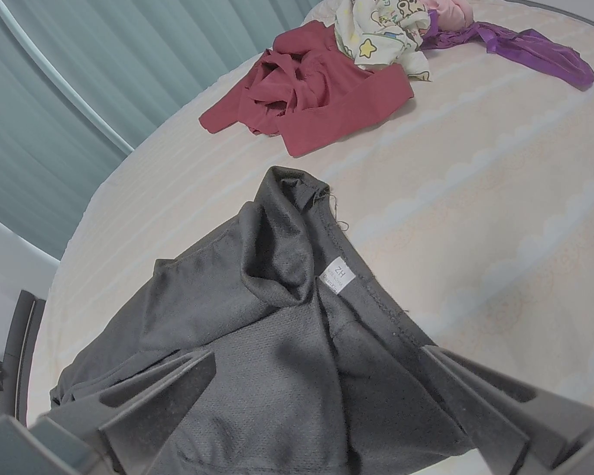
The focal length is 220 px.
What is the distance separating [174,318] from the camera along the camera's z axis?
0.565 ft

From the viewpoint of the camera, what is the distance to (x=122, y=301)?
0.883 feet

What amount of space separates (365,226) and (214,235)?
5.88 inches

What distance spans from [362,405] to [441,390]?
0.04m

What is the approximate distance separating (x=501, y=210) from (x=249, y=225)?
0.18 metres

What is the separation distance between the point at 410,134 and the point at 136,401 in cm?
25.2

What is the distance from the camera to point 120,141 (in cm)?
125.1

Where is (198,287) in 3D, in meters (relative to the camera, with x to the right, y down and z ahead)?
(-0.086, 0.043, 0.186)

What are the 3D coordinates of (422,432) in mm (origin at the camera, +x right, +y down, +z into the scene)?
(56, 89, 73)

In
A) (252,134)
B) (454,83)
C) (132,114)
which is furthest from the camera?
(132,114)

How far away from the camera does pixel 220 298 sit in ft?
0.54

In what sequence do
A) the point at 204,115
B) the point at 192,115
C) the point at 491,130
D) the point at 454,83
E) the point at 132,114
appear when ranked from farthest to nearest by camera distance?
the point at 132,114, the point at 192,115, the point at 204,115, the point at 454,83, the point at 491,130

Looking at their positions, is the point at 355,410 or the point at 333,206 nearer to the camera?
the point at 355,410

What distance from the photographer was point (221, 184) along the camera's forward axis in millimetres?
292

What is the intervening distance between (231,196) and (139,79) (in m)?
1.50

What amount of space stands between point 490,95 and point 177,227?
1.352 ft

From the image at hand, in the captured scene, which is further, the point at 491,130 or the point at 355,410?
the point at 491,130

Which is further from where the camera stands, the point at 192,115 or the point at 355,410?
the point at 192,115

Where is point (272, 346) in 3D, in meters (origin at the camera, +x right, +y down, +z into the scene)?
(-0.016, 0.067, 0.130)

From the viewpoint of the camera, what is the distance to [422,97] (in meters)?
0.21

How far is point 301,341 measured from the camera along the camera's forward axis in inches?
4.88

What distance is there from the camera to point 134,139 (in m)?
1.28

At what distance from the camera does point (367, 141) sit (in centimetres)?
20.6
